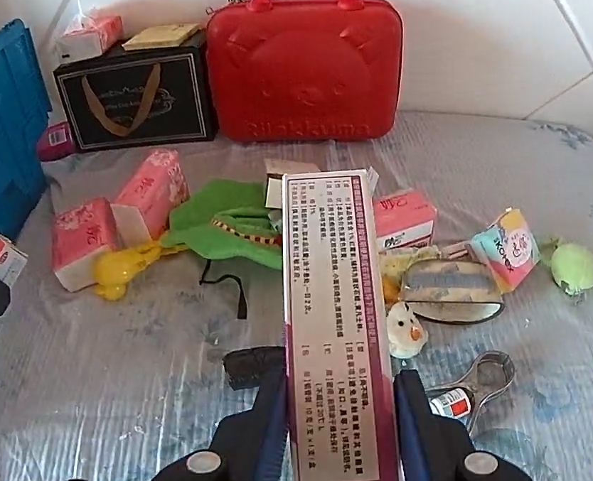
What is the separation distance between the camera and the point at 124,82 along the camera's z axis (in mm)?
664

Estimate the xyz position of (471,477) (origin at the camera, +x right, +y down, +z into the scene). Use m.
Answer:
(0.033, 0.045, 0.069)

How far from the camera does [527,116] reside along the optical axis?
0.804 m

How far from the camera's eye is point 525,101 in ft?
2.569

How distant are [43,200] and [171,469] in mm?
723

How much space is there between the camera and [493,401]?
1.284 ft

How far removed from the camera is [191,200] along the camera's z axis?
0.591 m

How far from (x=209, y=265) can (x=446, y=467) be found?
0.477 meters

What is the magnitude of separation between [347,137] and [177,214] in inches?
12.20

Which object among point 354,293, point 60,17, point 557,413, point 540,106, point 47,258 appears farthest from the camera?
point 540,106

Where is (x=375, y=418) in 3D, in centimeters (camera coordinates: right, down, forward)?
(2.0, 4.6, 10.4)

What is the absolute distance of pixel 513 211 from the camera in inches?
19.15

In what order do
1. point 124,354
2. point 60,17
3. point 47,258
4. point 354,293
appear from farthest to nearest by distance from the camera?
1. point 60,17
2. point 47,258
3. point 124,354
4. point 354,293

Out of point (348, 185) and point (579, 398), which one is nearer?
point (348, 185)

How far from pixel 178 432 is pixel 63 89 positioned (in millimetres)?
615

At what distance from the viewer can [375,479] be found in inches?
3.84

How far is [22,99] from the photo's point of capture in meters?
0.531

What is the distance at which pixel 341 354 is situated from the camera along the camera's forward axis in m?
0.114

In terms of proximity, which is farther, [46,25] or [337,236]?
[46,25]

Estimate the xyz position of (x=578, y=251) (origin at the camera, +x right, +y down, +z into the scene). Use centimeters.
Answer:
(35.1, 1.0, 46.5)

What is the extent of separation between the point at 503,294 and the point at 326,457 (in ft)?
1.498

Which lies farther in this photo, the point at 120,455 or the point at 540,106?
the point at 540,106

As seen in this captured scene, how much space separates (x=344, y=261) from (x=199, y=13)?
736 mm
